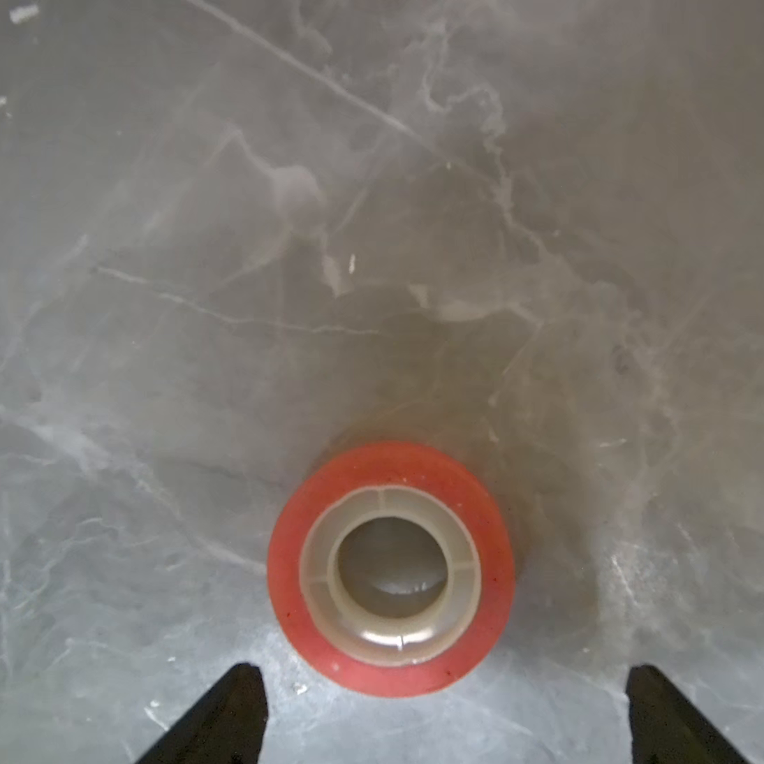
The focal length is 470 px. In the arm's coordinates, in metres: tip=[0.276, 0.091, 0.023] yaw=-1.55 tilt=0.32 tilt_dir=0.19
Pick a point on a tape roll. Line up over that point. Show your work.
Tape roll: pixel (386, 656)
Spot straight below the gripper: (441, 645)
Gap right in the image ≈ -0.013 m
Gap up in the image ≈ -0.002 m
Image right, in the arm's axes = (cos(yaw), sin(yaw)) = (cos(-1.55), sin(-1.55)) = (0.021, -1.000)
Image up, in the arm's axes = (-sin(yaw), cos(yaw)) = (1.000, 0.021)
Move = gap right × image right + gap up × image up = -0.013 × (0.021, -1.000) + (-0.002) × (1.000, 0.021) = (-0.002, 0.013) m
Goal = tip + move = (0.276, 0.091) + (-0.002, 0.013) = (0.274, 0.104) m
Distance to move = √((-0.002)² + 0.013²) = 0.013 m
Lined up already (within 0.02 m)? 0.013 < 0.02, so yes
